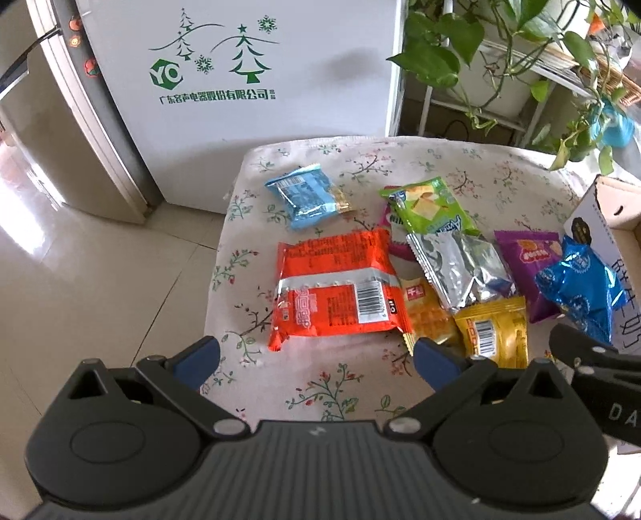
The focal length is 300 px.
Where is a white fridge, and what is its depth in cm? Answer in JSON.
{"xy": [205, 82], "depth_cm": 34.2}
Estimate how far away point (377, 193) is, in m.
0.30
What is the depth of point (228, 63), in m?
0.31
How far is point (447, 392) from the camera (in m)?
0.07
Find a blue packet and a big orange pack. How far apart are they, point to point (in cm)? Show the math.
Blue packet: at (310, 197), depth ≈ 27.5 cm
Big orange pack: at (339, 284), depth ≈ 21.0 cm
Gap across the image ≈ 8.0 cm
Depth gap = 27.5 - 21.0 = 6.5 cm
Straight-line distance = √(gap across the image² + depth gap²) = √(8.0² + 6.5²) = 10.3 cm
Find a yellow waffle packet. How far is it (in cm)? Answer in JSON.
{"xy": [492, 327], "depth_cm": 18.3}
